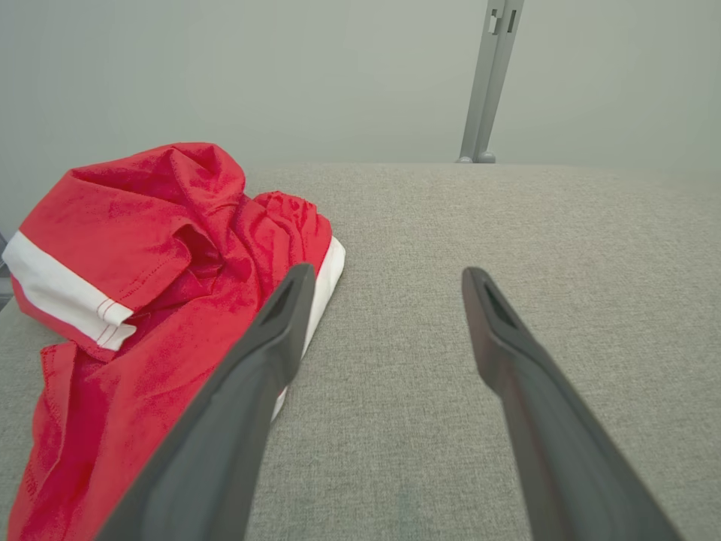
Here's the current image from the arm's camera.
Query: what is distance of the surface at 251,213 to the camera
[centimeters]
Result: 27.5 centimeters.
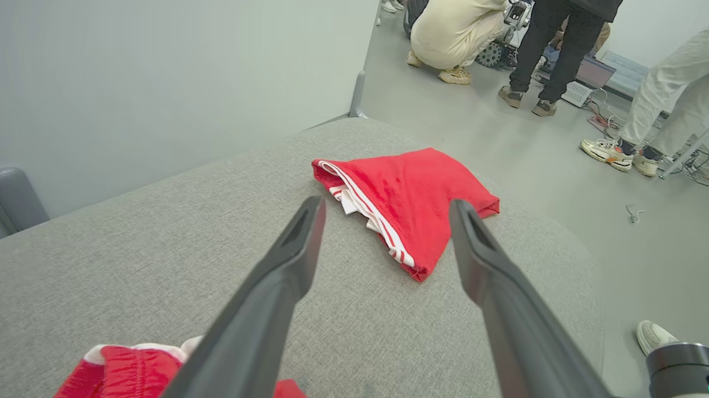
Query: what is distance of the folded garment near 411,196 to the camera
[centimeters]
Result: 35.8 centimeters.
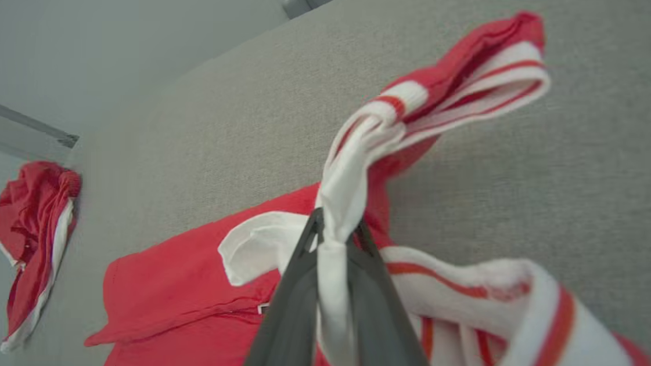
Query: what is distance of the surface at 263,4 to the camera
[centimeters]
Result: 60.8 centimeters.
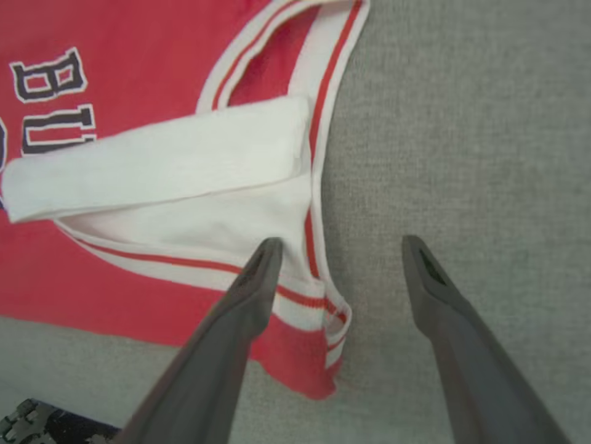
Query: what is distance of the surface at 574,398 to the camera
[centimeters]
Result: 9.4 centimeters.
